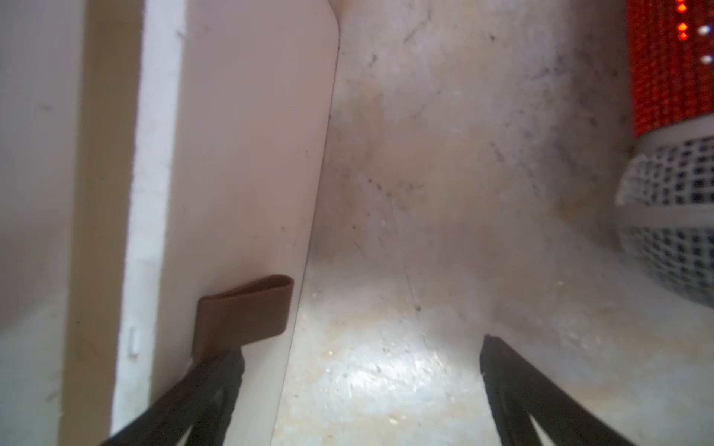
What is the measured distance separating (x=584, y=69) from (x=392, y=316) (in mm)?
125

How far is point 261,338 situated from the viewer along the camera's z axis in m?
0.09

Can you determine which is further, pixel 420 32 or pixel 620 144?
pixel 420 32

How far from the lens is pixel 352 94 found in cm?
12.6

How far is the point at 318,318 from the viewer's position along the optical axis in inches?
5.40

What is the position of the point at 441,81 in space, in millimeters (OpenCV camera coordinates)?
(37, -58, 113)

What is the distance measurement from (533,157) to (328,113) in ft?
0.31

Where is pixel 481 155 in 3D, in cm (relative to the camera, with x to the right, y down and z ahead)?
(5.3, -2.6, 10.9)

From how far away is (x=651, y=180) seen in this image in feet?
0.23

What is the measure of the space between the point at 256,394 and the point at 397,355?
7.0 cm

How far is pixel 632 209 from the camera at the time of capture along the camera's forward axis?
0.07 m

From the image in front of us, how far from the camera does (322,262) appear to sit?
0.14 meters

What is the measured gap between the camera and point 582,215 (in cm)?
9.9

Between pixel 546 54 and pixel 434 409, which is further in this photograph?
pixel 434 409

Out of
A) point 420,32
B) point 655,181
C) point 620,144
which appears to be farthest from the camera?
point 420,32

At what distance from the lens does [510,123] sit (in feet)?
0.34

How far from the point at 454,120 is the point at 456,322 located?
8.6 cm

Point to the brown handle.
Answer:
[243,313]
